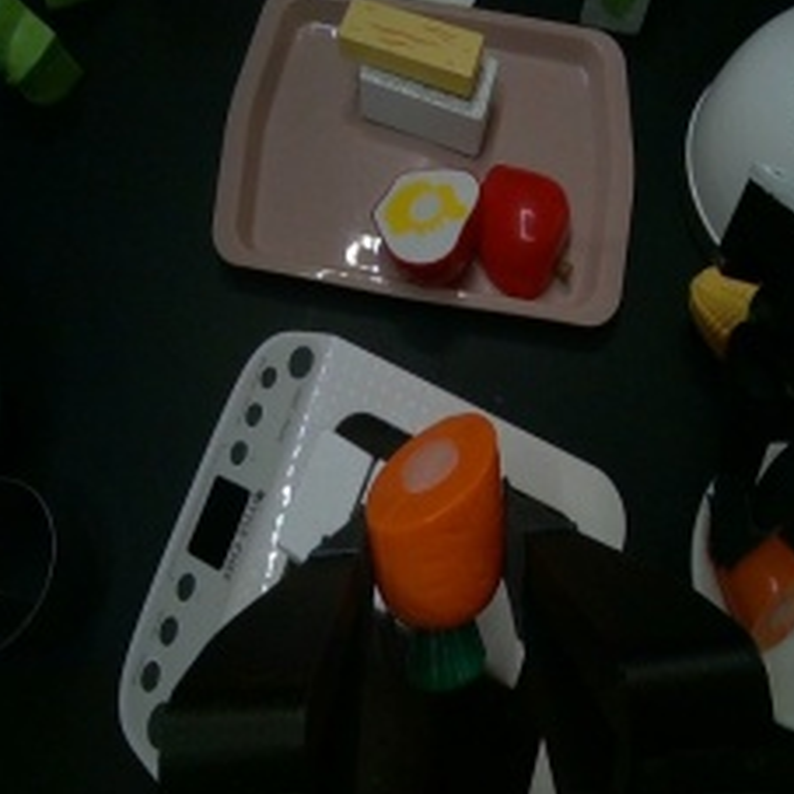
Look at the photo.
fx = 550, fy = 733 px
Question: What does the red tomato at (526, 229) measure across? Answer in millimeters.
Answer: 44 mm.

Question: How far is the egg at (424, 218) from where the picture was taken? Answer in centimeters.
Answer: 26.3 cm.

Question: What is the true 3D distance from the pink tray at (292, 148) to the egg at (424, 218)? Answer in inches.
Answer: 4.2 in.

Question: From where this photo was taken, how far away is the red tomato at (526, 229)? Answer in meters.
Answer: 0.270 m.

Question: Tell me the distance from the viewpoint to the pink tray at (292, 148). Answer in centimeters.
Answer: 31.9 cm.

